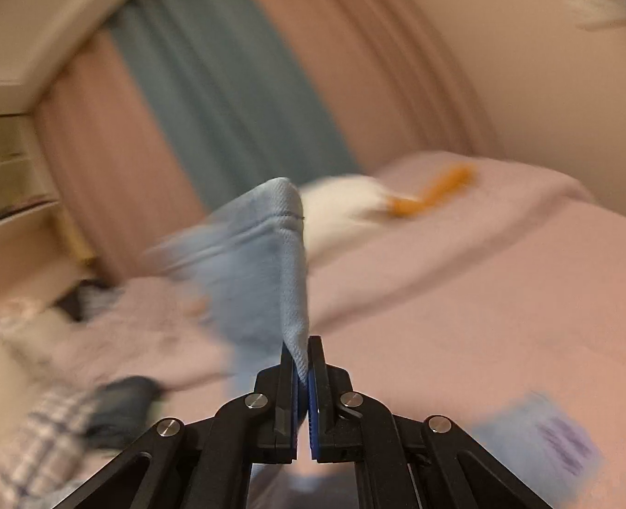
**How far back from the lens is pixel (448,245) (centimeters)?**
55.3 centimeters

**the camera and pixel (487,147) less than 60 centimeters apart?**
No

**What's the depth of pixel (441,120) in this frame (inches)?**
48.0 inches

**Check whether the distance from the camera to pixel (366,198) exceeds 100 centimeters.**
No

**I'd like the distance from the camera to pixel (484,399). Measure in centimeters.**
29.1 centimeters

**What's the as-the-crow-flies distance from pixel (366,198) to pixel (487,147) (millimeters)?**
1061 millimeters

